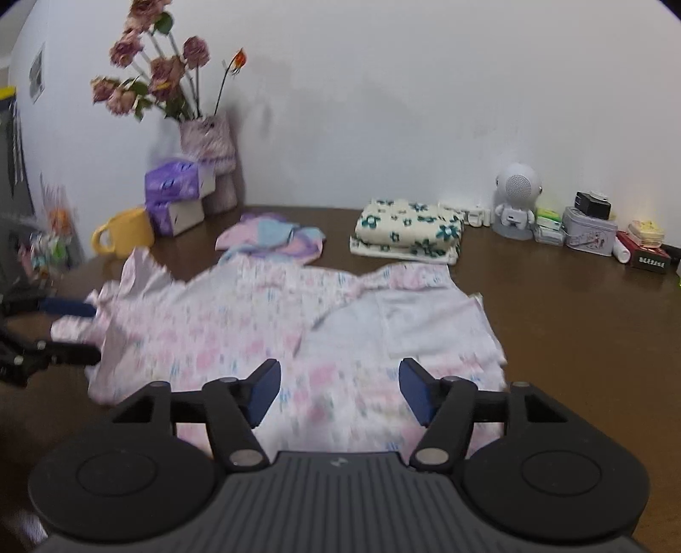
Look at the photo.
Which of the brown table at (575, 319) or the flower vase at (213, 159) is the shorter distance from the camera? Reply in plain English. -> The brown table is closer.
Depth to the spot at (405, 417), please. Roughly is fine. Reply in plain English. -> About 21 cm.
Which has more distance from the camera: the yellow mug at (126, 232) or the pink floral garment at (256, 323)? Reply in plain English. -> The yellow mug is the farther one.
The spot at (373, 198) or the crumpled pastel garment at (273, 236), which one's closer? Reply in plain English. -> The crumpled pastel garment at (273, 236) is nearer.
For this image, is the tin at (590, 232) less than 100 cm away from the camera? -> Yes.
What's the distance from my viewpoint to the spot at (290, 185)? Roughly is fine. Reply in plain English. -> It's roughly 72 cm from the lens.
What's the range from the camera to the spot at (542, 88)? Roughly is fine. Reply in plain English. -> Somewhere near 42 cm.
